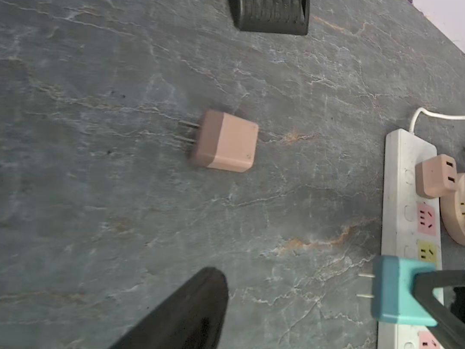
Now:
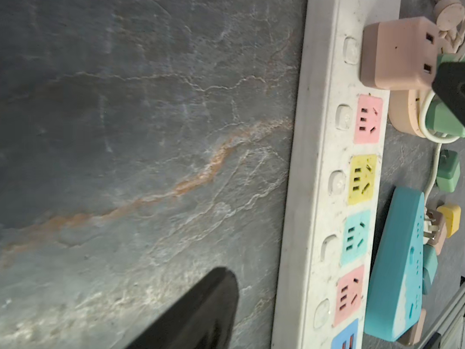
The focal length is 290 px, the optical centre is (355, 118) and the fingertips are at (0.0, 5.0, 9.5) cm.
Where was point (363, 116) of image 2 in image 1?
[422, 215]
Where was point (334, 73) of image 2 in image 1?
[400, 188]
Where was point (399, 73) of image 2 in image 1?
[436, 184]
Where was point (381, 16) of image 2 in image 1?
[424, 158]
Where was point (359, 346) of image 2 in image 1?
out of view
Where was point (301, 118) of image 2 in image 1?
[385, 216]
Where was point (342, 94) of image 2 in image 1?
[407, 200]
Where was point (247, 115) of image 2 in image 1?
[359, 211]
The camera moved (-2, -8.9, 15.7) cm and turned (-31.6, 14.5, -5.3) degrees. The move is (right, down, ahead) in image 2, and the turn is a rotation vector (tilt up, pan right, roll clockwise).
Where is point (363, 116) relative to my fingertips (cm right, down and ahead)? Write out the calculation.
In image 1: (422, 215)
Lens distortion: small, but non-square pixels can throw off triangulation
Depth by eye ≈ 20.8 cm
Right of the camera = (x - centre x) × depth / focal length = (363 - 355) × 20.8 / 290 = 0.6 cm
Down from the camera = (y - centre y) × depth / focal length = (116 - 118) × 20.8 / 290 = -0.1 cm
Offset = (right, down, depth) - fingertips = (0.6, -0.1, 20.8) - (0.0, 5.0, 9.5) = (0.6, -5.1, 11.3) cm
Between the fingers? no
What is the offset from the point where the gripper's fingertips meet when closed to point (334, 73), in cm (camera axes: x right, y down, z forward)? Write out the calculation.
In image 1: (400, 188)
Lens distortion: small, but non-square pixels can throw off triangulation
Depth by eye ≈ 17.8 cm
Right of the camera ≈ -1.3 cm
Down from the camera ≈ -2.6 cm
Offset = (right, down, depth) - fingertips = (-1.3, -2.6, 17.8) - (0.0, 5.0, 9.5) = (-1.3, -7.6, 8.3) cm
Between the fingers? no
